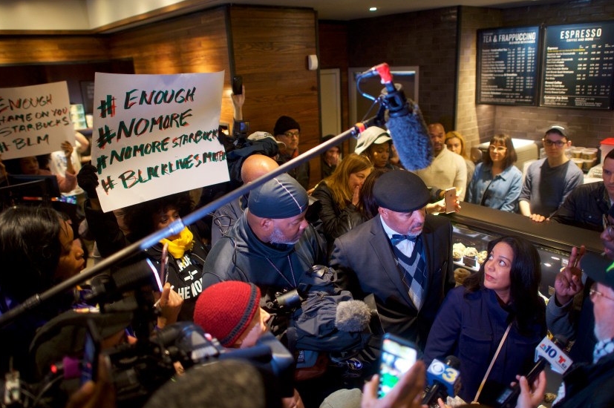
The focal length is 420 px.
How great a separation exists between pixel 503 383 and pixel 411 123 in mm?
1522

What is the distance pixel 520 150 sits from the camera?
5801 mm

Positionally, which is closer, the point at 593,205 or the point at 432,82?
the point at 593,205

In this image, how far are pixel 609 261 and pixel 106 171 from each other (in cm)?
234

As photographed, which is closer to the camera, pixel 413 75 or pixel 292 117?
pixel 292 117

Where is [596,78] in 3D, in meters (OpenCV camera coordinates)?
(3.62, -1.57, 5.21)

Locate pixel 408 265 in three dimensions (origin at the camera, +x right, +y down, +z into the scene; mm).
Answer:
(610, 368, 2500)

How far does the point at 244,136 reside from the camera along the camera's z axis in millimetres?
3732

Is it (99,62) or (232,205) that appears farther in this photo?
(99,62)

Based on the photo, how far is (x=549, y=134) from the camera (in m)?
4.11

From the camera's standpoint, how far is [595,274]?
1.47m

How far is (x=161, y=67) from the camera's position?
240 inches

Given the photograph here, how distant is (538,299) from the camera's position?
6.75 feet

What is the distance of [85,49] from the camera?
7067 millimetres

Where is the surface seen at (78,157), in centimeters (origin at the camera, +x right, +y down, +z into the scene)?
(-320, -65, 592)

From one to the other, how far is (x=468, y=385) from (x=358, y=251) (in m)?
0.90

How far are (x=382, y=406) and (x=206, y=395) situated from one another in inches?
17.4

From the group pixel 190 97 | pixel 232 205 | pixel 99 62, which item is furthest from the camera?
pixel 99 62

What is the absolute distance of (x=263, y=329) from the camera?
1.53 metres

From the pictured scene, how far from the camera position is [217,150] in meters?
2.64

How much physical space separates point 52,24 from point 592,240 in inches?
296

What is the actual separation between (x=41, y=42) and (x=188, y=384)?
7.40m

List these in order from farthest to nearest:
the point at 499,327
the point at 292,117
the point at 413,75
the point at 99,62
1. the point at 99,62
2. the point at 413,75
3. the point at 292,117
4. the point at 499,327
